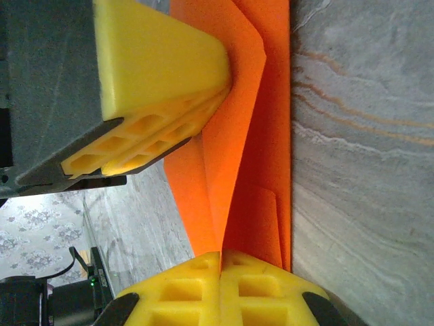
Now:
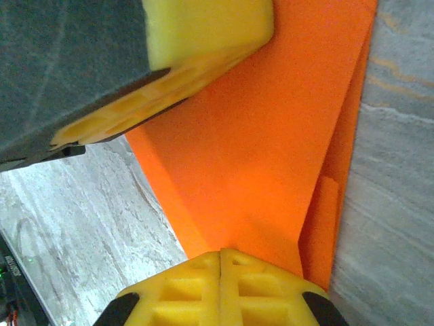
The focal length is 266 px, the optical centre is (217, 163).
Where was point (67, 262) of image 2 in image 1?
[135, 276]
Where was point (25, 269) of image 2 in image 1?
[110, 282]
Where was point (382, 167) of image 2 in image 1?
[340, 192]
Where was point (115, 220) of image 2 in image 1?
[165, 239]
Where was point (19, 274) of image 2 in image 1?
[106, 285]
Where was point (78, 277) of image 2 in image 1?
hidden
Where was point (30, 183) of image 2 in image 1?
[116, 207]
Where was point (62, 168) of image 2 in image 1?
[135, 195]
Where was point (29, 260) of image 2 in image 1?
[113, 274]
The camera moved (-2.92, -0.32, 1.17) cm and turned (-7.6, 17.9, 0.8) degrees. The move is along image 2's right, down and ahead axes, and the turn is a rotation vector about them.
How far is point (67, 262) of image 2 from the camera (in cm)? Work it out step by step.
Match in image 1: (135, 276)
Lens distortion: small
With the camera's turn undone = (135, 276) rotated by (7.6, -17.9, -0.8) degrees = (40, 252)
Disparity in x = 40 - 67 = -27 px
Pixels from centre = 40 - 217 = -177 px
Depth = (focal length × move right - pixels from centre × move ahead) / disparity = (266 × (-2.92) - (-177) × 1.17) / (-27) = (-776.72 - (-207.09)) / (-27) = -569.63 / (-27) = 21.1 cm
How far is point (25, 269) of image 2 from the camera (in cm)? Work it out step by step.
Match in image 1: (110, 282)
Lens distortion: small
With the camera's turn undone = (110, 282) rotated by (7.6, -17.9, -0.8) degrees = (7, 263)
Disparity in x = 7 - 25 = -18 px
Pixels from centre = 7 - 217 = -210 px
Depth = (focal length × move right - pixels from centre × move ahead) / disparity = (266 × (-2.92) - (-210) × 1.17) / (-18) = (-776.72 - (-245.7)) / (-18) = -531.02 / (-18) = 29.5 cm
